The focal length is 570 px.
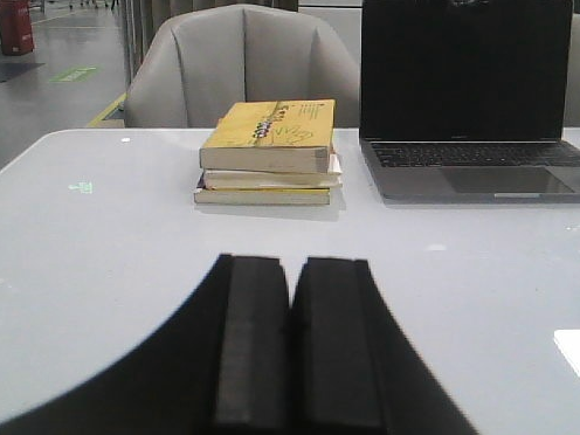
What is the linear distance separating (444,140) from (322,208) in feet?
0.952

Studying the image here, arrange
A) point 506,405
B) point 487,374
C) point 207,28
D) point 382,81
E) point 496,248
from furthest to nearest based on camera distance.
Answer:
point 207,28 > point 382,81 > point 496,248 > point 487,374 > point 506,405

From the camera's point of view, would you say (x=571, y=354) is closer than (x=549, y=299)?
Yes

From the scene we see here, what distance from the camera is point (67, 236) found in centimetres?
58.1

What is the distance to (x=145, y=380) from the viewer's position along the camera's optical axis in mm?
75

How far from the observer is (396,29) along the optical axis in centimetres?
78.6

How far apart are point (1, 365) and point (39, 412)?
1.280ft

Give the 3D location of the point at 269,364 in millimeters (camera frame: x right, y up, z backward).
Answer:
(-3, -21, -84)

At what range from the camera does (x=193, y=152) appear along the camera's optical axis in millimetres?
812

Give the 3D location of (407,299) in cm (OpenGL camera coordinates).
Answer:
(9.7, -6.7, -47.9)

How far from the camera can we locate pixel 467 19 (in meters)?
0.785

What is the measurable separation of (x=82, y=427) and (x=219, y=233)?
0.524m

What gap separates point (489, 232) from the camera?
0.589 metres

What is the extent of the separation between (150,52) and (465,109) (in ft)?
2.025

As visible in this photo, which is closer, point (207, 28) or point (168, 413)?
point (168, 413)

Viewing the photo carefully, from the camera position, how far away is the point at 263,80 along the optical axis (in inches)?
46.16

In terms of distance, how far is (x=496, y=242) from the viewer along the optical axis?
57.1 cm

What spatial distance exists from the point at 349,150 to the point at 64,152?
40.4 centimetres

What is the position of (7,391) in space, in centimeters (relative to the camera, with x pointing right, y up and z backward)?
(-18.3, -11.2, -38.7)

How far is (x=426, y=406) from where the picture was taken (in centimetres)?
7.6

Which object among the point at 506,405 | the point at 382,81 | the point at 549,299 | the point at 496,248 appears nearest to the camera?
the point at 506,405
